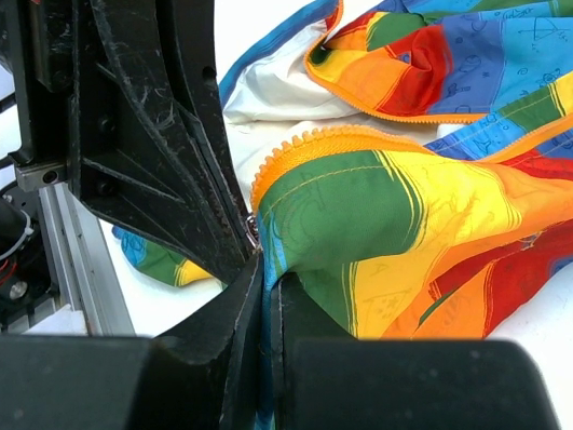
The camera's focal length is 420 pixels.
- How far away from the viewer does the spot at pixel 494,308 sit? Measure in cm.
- Approximately 25.9 cm.
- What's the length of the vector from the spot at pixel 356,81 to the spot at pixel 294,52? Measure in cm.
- Approximately 9.9 cm.
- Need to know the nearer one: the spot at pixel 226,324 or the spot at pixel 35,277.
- The spot at pixel 226,324.
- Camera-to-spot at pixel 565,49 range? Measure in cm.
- Approximately 32.6 cm.
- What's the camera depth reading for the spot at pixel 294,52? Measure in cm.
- Approximately 48.1 cm.
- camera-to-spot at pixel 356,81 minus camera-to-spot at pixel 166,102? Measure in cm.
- Approximately 27.0 cm.
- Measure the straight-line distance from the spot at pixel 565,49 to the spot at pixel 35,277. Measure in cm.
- Approximately 52.8 cm.
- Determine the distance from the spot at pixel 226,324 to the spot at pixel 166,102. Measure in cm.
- Approximately 9.8 cm.
